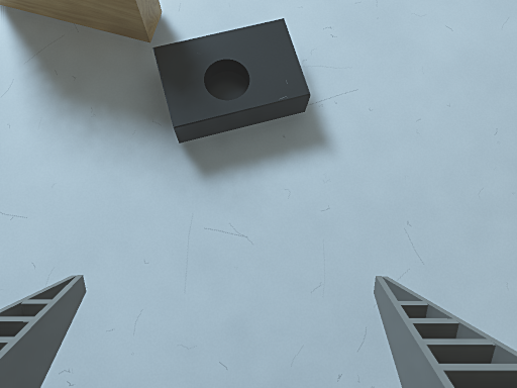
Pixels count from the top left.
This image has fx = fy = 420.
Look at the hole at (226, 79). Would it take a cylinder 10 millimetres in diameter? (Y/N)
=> Y
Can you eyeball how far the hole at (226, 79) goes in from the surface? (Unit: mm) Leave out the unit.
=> 10
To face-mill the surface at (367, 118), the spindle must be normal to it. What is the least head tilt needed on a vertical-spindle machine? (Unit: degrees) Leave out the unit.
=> 0
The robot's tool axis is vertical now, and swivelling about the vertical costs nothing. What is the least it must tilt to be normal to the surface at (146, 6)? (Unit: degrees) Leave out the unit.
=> 90
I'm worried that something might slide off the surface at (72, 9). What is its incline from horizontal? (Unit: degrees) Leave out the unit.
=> 90
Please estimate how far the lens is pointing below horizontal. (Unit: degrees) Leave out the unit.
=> 75
